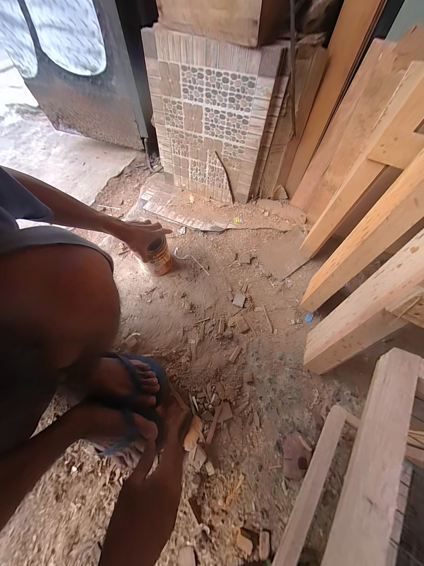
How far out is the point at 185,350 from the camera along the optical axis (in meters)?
0.54

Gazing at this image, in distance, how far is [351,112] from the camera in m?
0.50

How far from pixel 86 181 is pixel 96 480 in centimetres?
114.9

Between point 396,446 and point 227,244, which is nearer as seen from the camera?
point 396,446

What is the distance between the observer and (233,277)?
25.67 inches

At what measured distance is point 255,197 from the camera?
728 mm

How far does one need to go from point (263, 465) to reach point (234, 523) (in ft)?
0.36

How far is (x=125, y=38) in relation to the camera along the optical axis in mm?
653

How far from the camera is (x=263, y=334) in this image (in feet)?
1.82

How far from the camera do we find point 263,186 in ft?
2.31

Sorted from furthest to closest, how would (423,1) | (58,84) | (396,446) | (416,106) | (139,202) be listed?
(58,84), (139,202), (423,1), (416,106), (396,446)

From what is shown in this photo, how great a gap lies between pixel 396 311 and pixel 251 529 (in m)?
0.49

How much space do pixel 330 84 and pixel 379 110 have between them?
146 millimetres

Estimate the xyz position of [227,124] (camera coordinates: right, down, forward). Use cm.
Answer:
(4.8, -50.3, 57.6)

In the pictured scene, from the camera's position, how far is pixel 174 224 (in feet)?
2.37

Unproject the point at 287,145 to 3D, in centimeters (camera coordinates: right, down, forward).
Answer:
(24.8, -45.2, 59.7)

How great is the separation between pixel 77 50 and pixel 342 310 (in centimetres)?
132.4

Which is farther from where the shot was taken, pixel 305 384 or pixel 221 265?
pixel 221 265

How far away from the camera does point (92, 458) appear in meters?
0.42

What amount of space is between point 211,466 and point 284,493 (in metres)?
0.16

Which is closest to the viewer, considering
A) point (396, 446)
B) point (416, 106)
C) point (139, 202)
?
point (396, 446)

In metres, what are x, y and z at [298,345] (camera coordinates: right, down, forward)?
(0.252, 0.183, 0.530)

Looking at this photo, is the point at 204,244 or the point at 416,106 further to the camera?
the point at 204,244
